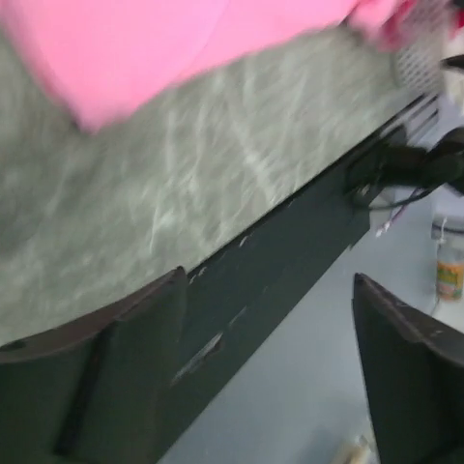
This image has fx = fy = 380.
Tell me the distance between the camera and the pink cloth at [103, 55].
[A] 223 mm
[B] 382 mm
[C] 654 mm
[D] 1120 mm
=> [A] 223 mm
Operator question: is the pink cloth on the right of the gripper?
[A] No
[B] Yes
=> [A] No
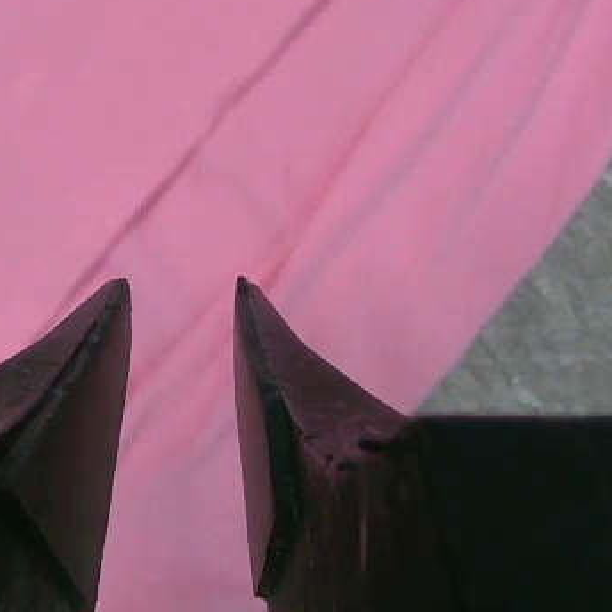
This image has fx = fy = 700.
Tell me the distance between the camera and the cloth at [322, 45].
[A] 143 mm
[B] 274 mm
=> [B] 274 mm
Operator question: is the cloth on the right of the gripper?
[A] No
[B] Yes
=> [B] Yes
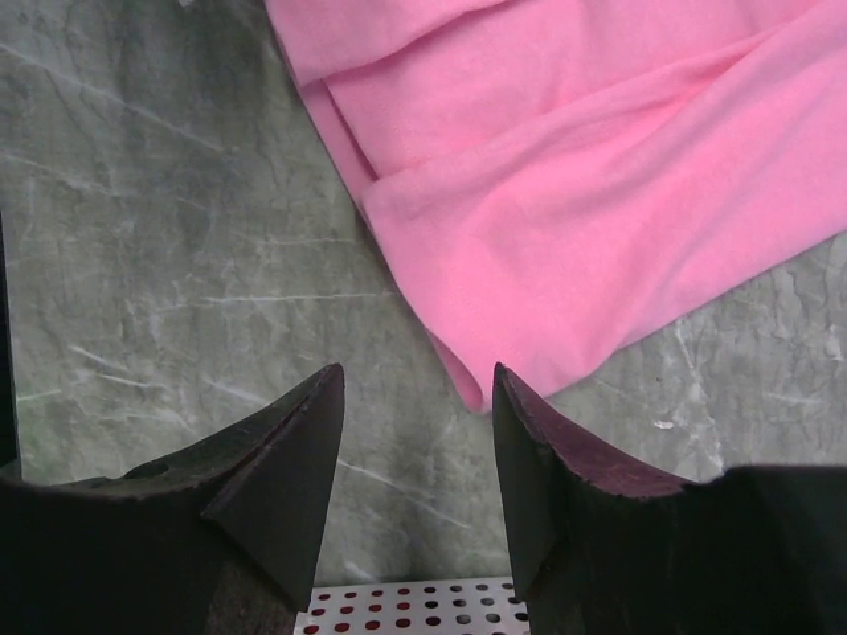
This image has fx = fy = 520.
Tell me the distance between the camera and the cloth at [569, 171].
[A] 213 mm
[B] 346 mm
=> [A] 213 mm
Operator question: is the cloth on the right of the gripper?
[A] Yes
[B] No
=> [A] Yes
